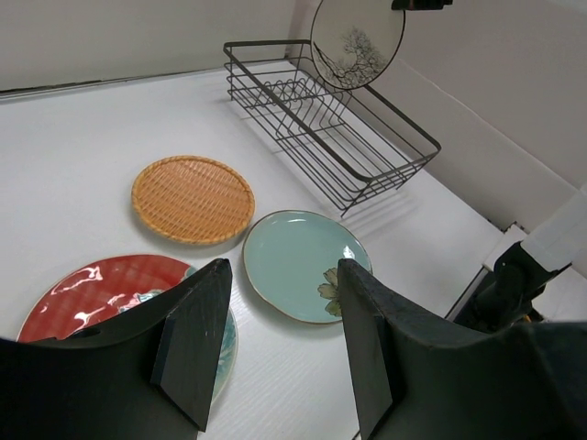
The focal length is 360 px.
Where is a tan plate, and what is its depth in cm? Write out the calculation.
Pixel: (193, 199)
Endpoints: (132, 199), (253, 199)
Span in pixels = 253 − 132 = 121 px
True span ≈ 17.4 cm
Distance = focal length × true span / span in pixels = 360 × 17.4 / 121 = 51.8 cm
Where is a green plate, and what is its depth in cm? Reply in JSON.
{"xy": [294, 249], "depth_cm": 54.6}
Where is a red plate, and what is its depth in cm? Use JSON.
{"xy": [108, 286], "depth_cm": 41.0}
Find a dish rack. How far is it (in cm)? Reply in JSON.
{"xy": [351, 141], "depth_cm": 81.2}
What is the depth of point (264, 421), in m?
0.385
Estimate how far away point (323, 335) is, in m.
0.473
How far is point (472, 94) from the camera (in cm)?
75.3
